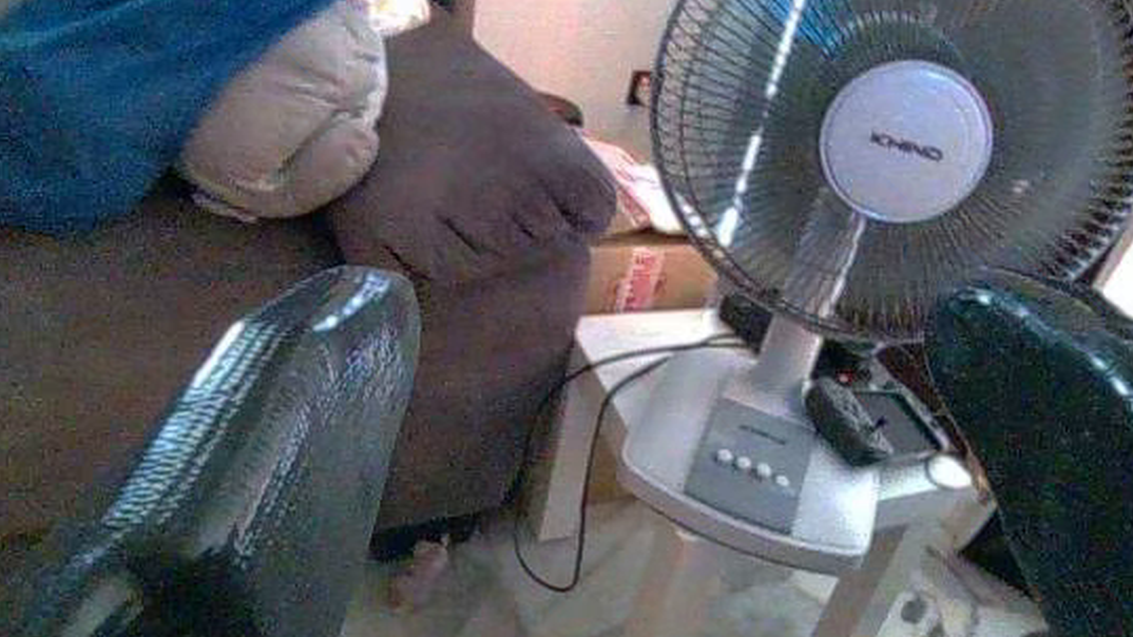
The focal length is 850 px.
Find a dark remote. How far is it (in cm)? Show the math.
Location: (849, 427)
Edge pixels: (813, 384), (875, 463)
Size in the image = √((875 - 813)² + (463 - 384)²) = 100 px
Physical size ≈ 9.5 cm
Depth = focal length × physical size / size in the image = 850 × 9.5 / 100 = 80.8 cm
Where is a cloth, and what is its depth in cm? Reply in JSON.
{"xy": [89, 87], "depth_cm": 72.6}
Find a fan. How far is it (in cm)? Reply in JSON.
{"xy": [914, 79], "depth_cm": 53.6}
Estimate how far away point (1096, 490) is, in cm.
7.2
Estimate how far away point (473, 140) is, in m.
0.873
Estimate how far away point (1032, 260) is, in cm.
62.3
